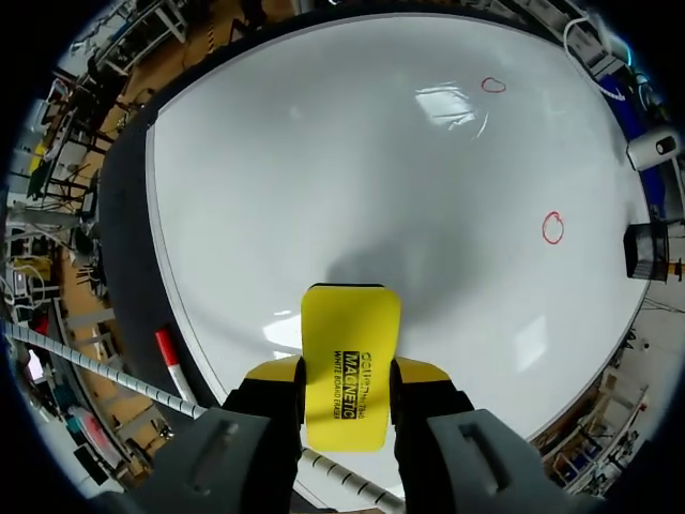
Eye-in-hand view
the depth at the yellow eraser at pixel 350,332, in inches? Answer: That's 3.8 inches.
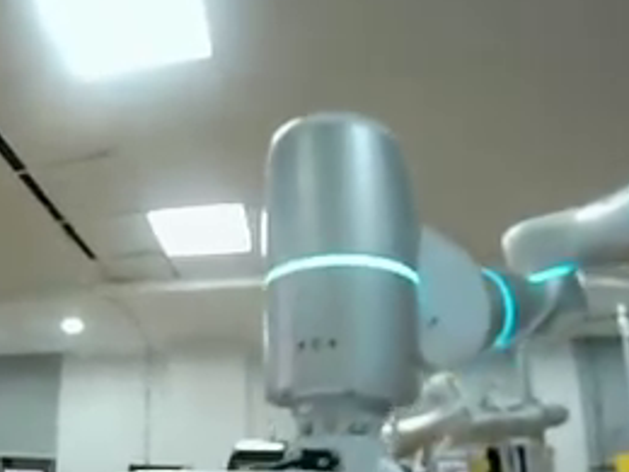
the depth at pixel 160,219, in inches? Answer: That's 124.2 inches.
